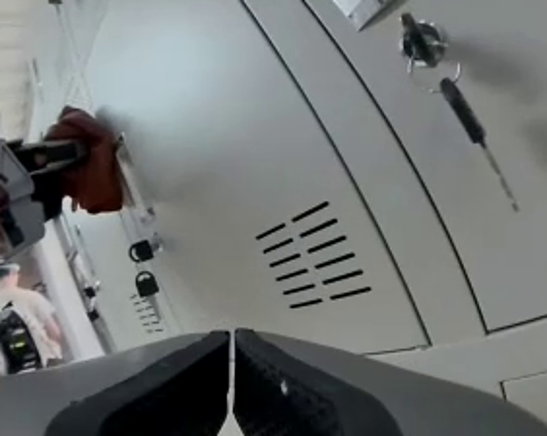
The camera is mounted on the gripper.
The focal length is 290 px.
Query: Along the viewing direction, how far away is the surface at (476, 146)?
Result: 11.9 centimetres.
Query: Along the viewing direction, how far away is the key seen at (454, 101)?
Result: 9.1 centimetres.
Query: From where the camera is, is the surface at (128, 43) the more distant one compared to the spot seen at (90, 157)? Yes or no?
Result: No.
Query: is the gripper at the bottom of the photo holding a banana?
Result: no, it isn't
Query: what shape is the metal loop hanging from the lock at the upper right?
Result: ring
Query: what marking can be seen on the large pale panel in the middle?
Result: it has two columns of short dark parallel slots, like a vent.
